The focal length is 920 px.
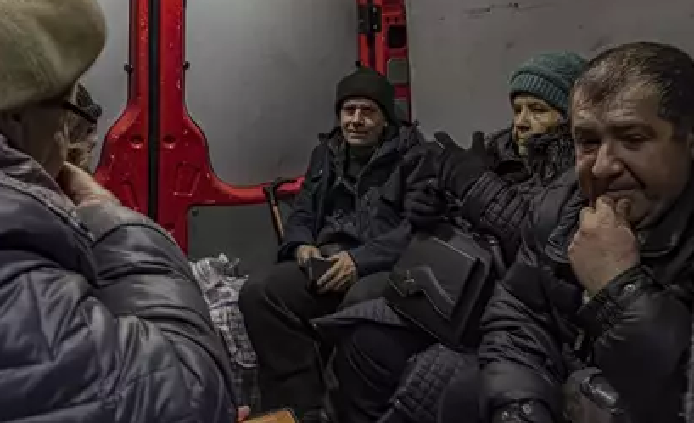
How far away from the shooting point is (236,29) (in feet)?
12.3

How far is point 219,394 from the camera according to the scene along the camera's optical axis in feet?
3.05

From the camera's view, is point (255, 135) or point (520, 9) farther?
point (255, 135)

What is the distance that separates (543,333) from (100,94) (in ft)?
7.50

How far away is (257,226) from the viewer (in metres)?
3.86

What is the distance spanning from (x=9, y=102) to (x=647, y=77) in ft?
3.87

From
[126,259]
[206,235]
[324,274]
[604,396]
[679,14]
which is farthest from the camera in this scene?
[206,235]

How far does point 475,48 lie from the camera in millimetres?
3509

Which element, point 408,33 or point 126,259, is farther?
point 408,33

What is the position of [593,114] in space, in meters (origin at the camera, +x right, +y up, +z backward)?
(0.46, 0.18, -1.74)

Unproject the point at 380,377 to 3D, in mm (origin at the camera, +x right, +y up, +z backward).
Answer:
(100, -490, -2708)

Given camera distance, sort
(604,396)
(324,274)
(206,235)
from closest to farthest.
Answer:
(604,396), (324,274), (206,235)

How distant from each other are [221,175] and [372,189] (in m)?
0.77

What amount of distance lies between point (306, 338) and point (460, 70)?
4.03ft

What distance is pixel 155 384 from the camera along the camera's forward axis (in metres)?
0.86

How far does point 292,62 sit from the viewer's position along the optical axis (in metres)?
3.88

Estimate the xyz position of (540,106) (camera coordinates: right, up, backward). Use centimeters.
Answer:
(57, 31, -273)

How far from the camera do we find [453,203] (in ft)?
9.13

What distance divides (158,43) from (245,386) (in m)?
1.38

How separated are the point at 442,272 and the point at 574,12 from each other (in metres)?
0.98

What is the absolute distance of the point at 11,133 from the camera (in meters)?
0.99

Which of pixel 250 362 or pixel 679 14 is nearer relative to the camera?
pixel 679 14

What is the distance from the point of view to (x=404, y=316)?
8.70ft
